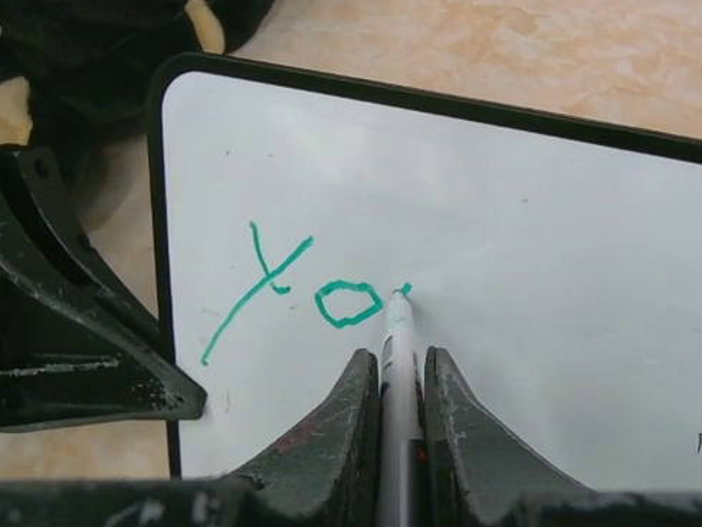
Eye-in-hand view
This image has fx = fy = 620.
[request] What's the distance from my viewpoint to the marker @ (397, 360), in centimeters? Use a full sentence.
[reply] The distance between the lens and the marker @ (397, 360) is 14.5 cm.
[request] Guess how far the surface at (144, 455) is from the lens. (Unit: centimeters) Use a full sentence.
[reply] The surface at (144, 455) lies at roughly 33.4 cm from the camera.
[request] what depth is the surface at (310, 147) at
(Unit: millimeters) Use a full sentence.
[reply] Measured from the camera, the surface at (310, 147) is 194 mm away.
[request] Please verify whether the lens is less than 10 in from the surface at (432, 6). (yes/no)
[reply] no
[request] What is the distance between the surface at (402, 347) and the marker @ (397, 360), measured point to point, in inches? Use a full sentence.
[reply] distance from the surface at (402, 347) to the marker @ (397, 360) is roughly 0.4 in
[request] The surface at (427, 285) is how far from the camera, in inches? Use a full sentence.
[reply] The surface at (427, 285) has a depth from the camera of 7.7 in.
